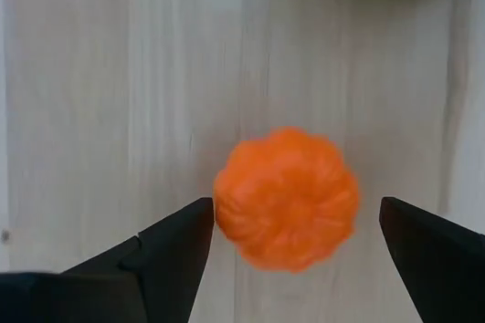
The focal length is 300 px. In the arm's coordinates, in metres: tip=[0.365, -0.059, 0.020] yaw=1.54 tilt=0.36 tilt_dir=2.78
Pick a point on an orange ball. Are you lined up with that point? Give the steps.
Orange ball: pixel (287, 209)
Where the gripper would land: (300, 212)
Offset right in the picture ≈ -0.007 m
Offset up in the picture ≈ 0.004 m
Picture right, in the arm's axes = (cos(yaw), sin(yaw)) = (cos(1.54), sin(1.54)) = (0.031, 1.000)
Picture up, in the arm's axes = (-sin(yaw), cos(yaw)) = (-1.000, 0.031)
Move = offset right × picture right + offset up × picture up = -0.007 × (0.031, 1.000) + 0.004 × (-1.000, 0.031) = (-0.004, -0.007) m
Goal = tip + move = (0.365, -0.059) + (-0.004, -0.007) = (0.361, -0.066) m
Length of the move = √((-0.004)² + (-0.007)²) = 0.008 m
Lined up (within 0.02 m)? 0.008 < 0.02, so yes
